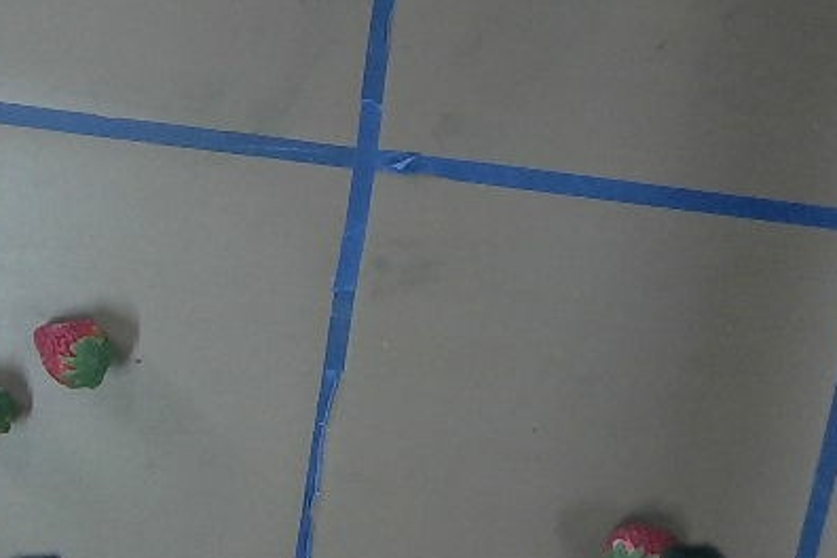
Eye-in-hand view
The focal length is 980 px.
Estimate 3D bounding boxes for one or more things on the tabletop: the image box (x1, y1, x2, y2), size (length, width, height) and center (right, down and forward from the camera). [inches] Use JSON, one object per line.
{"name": "red strawberry", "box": [34, 319, 114, 389], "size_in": [1.3, 1.1, 1.2], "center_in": [-6.1, 1.3, 17.2]}

